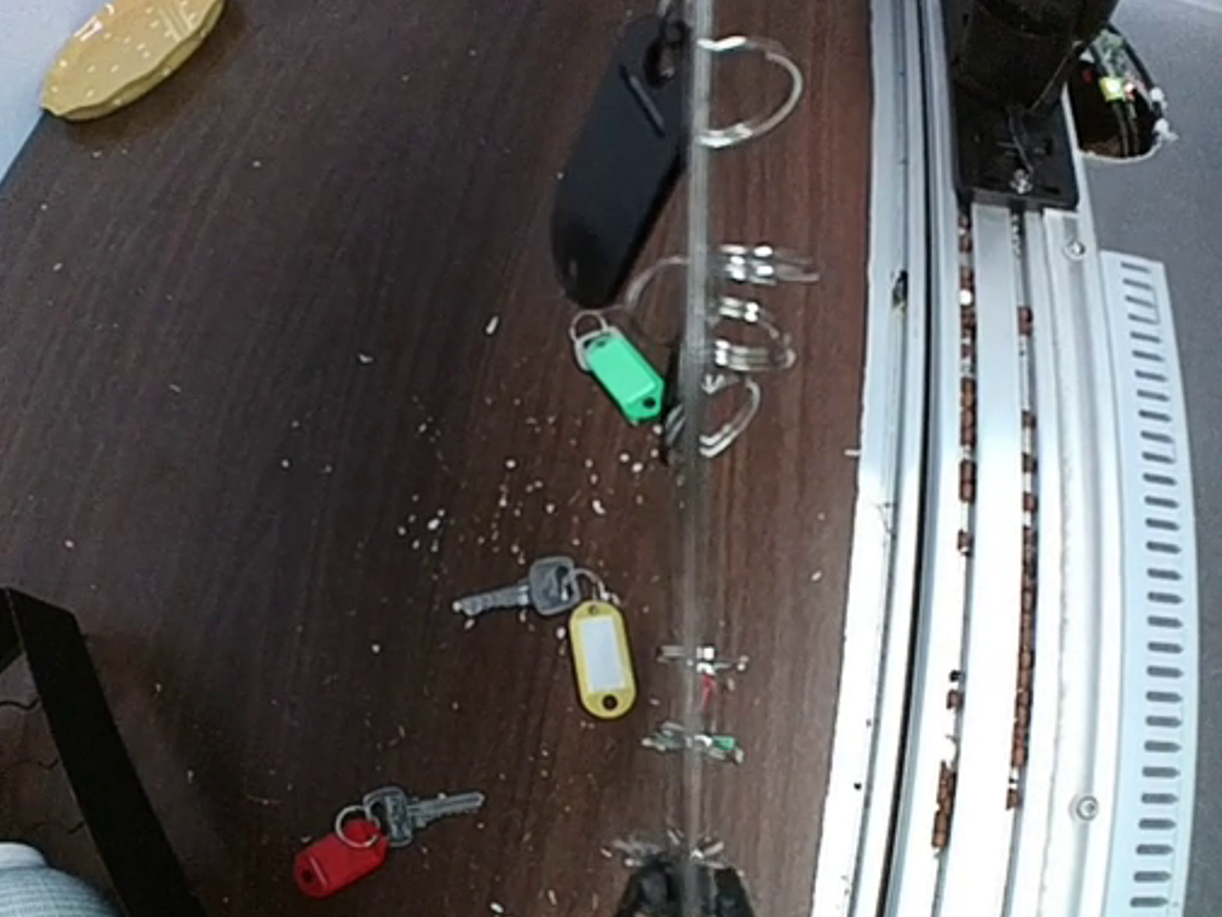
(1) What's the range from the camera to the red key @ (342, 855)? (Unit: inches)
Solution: About 11.8 inches.
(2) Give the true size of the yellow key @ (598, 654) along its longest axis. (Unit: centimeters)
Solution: About 5.1 centimeters.
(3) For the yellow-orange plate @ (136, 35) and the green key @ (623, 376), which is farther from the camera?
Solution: The yellow-orange plate.
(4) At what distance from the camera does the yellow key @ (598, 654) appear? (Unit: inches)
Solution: About 12.8 inches.
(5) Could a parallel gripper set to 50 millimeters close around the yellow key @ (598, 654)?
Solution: Yes.
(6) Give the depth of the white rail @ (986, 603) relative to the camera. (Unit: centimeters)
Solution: About 32.5 centimeters.
